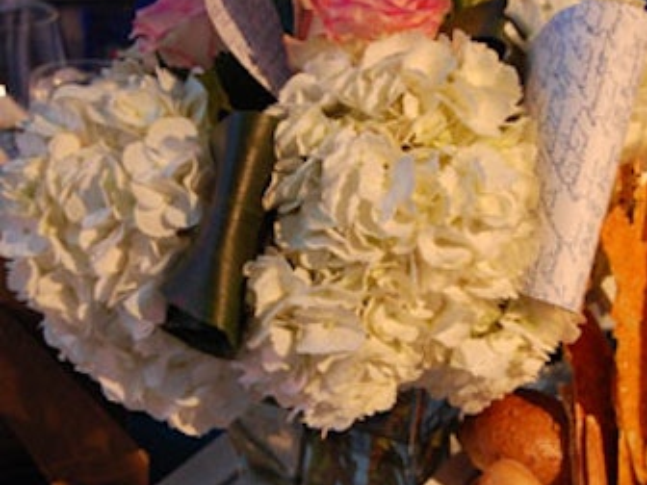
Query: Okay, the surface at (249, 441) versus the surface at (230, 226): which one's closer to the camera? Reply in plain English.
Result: The nearer to the camera, of the surface at (249, 441) and the surface at (230, 226), is the surface at (230, 226).
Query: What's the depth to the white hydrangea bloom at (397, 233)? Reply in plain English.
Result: From the viewpoint of this photo, the white hydrangea bloom at (397, 233) is 98.7 centimetres away.
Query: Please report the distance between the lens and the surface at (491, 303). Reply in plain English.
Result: The distance from the camera to the surface at (491, 303) is 104.1 centimetres.
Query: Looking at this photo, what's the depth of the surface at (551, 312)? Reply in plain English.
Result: The camera is separated from the surface at (551, 312) by 106.1 centimetres.
